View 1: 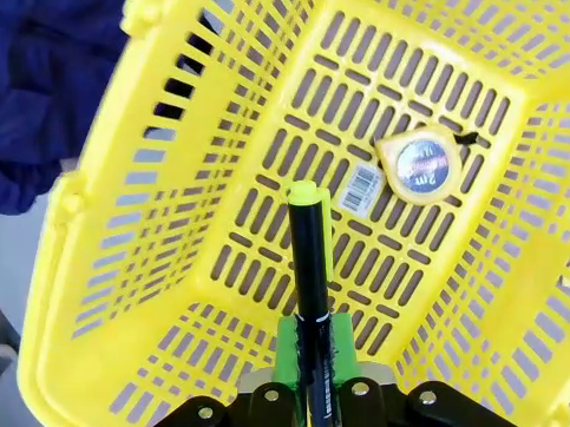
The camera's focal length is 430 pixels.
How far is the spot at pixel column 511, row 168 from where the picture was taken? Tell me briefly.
Somewhere near 29.7cm.
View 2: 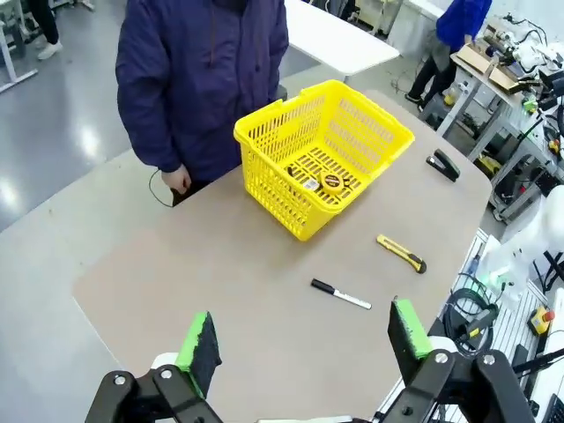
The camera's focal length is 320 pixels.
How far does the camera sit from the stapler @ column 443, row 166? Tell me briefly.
Depth: 96.2cm.
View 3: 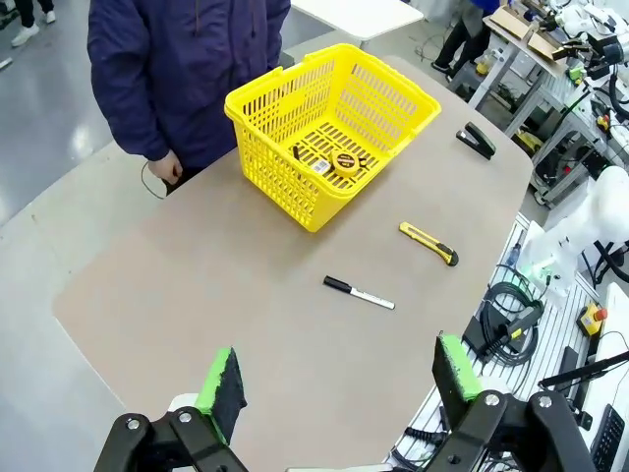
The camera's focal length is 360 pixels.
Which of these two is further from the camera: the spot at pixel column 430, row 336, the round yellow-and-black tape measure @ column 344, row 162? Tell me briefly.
Probably the round yellow-and-black tape measure @ column 344, row 162.
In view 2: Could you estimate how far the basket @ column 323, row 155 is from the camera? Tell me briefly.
Roughly 84.9cm from the viewpoint.
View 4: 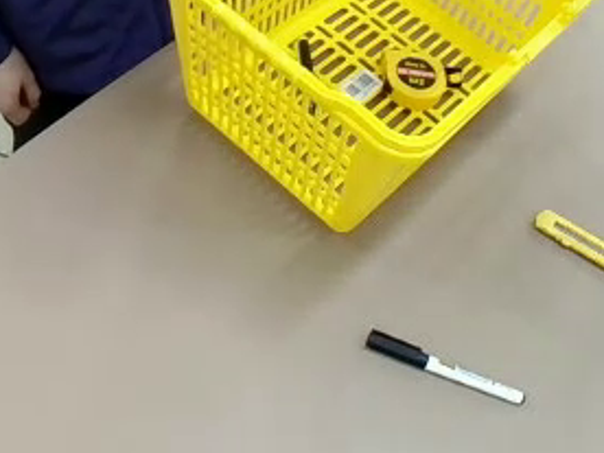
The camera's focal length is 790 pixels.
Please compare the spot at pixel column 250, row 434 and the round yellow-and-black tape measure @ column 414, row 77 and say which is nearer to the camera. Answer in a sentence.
The spot at pixel column 250, row 434 is nearer.
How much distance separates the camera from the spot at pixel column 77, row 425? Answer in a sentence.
It's 54.6cm away.
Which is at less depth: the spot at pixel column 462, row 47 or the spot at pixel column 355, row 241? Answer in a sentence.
It's the spot at pixel column 355, row 241.
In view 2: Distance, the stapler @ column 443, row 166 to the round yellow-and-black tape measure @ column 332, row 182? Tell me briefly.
About 46.2cm.
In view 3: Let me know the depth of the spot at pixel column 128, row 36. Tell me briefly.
50.7cm, roughly.
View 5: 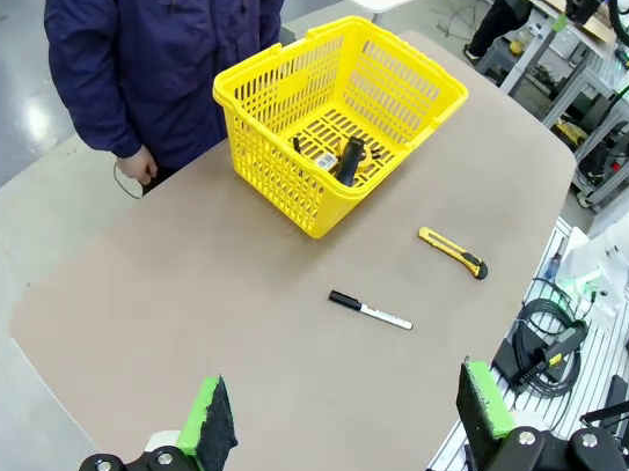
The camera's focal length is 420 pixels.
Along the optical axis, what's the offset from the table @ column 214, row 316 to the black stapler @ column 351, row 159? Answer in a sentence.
My estimate is 10.4cm.
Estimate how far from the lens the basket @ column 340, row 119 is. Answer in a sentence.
The basket @ column 340, row 119 sits about 80.4cm away.
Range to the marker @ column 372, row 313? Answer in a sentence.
It's 61.8cm away.
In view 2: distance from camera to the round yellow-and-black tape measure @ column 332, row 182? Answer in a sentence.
That's 78.0cm.
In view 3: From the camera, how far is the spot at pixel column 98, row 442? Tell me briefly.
104.9cm or so.
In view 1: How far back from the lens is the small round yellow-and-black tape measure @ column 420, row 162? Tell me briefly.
Looks like 30.3cm.
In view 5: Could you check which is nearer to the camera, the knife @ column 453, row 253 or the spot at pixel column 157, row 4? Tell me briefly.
The spot at pixel column 157, row 4, it seems.
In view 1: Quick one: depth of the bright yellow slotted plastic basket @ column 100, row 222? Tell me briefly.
Close to 18.8cm.
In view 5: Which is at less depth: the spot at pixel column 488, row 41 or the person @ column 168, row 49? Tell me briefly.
Should be the person @ column 168, row 49.
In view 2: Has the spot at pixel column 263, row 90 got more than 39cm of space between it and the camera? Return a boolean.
true
